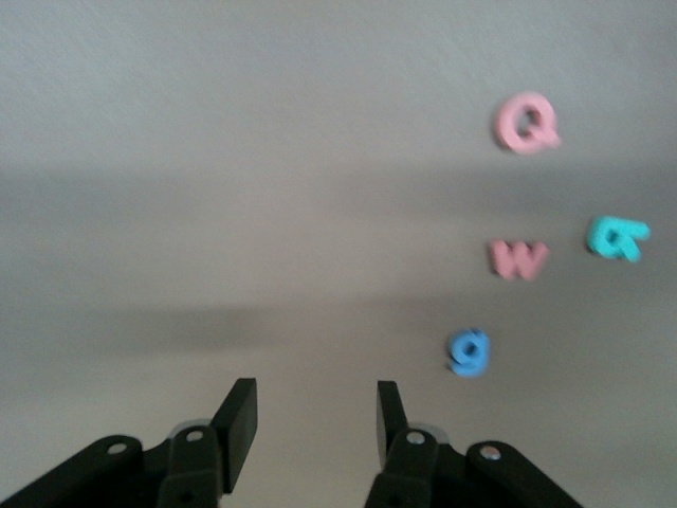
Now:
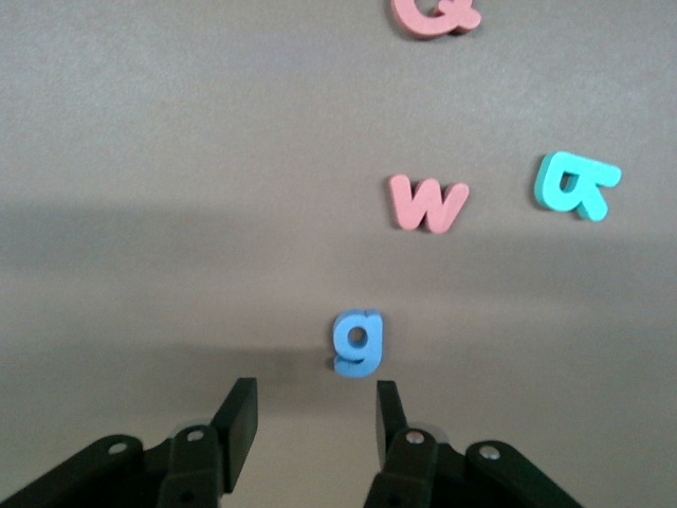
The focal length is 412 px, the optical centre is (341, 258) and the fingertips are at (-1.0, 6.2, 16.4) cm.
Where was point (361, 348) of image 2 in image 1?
[472, 357]
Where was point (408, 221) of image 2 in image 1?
[507, 271]
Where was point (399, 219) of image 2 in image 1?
[500, 270]
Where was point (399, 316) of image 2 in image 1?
[499, 336]
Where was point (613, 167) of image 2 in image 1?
[643, 224]
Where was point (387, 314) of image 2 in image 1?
[491, 334]
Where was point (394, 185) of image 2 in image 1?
[495, 246]
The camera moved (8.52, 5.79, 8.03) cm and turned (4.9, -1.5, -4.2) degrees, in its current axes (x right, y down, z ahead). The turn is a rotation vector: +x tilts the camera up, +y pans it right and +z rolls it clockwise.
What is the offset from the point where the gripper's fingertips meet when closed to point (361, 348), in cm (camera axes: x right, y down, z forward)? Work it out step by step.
Match in image 1: (472, 357)
Lens distortion: small
With the camera's turn undone = (472, 357) rotated by (-4.9, 1.5, 4.2) degrees = (478, 406)
Parallax in x = 478 − 361 = 117 px
Pixels from centre = 478 − 341 = 137 px
Depth = (focal length × move right − pixels from centre × move ahead) / parallax = (412 × 8.52 − 137 × 8.03) / 117 = (3510.24 − 1100.11) / 117 = 2410.13 / 117 = 20.6 cm
Right of the camera = (x − centre x) × depth / focal length = (361 − 341) × 20.6 / 412 = 1.0 cm
Down from the camera = (y − centre y) × depth / focal length = (348 − 258) × 20.6 / 412 = 4.5 cm
Offset = (right, down, depth) − fingertips = (1.0, 4.5, 20.6) − (-1.0, 6.2, 16.4) = (2.0, -1.7, 4.2) cm
Between the fingers? no
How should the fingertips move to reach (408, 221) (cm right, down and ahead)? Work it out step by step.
Match in image 1: (507, 271)
Lens distortion: small
With the camera's turn undone = (507, 271) rotated by (-4.9, 1.5, 4.2) degrees = (518, 320)
Parallax in x = 518 − 408 = 110 px
Pixels from centre = 518 − 341 = 177 px
Depth = (focal length × move right − pixels from centre × move ahead) / parallax = (412 × 8.52 − 177 × 8.03) / 110 = (3510.24 − 1421.31) / 110 = 2088.93 / 110 = 19.0 cm
Right of the camera = (x − centre x) × depth / focal length = (408 − 341) × 19.0 / 412 = 3.1 cm
Down from the camera = (y − centre y) × depth / focal length = (221 − 258) × 19.0 / 412 = -1.7 cm
Offset = (right, down, depth) − fingertips = (3.1, -1.7, 19.0) − (-1.0, 6.2, 16.4) = (4.1, -7.9, 2.6) cm
Between the fingers? no
